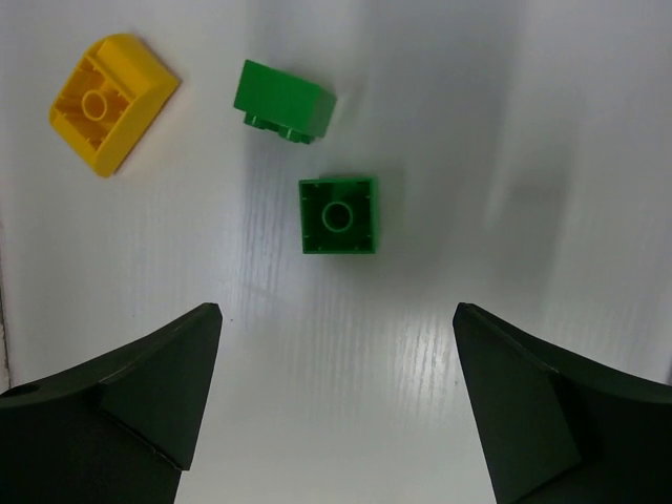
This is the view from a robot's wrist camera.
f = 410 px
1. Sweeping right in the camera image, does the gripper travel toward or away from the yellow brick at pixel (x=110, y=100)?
away from
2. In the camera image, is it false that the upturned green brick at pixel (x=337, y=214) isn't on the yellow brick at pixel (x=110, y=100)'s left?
no
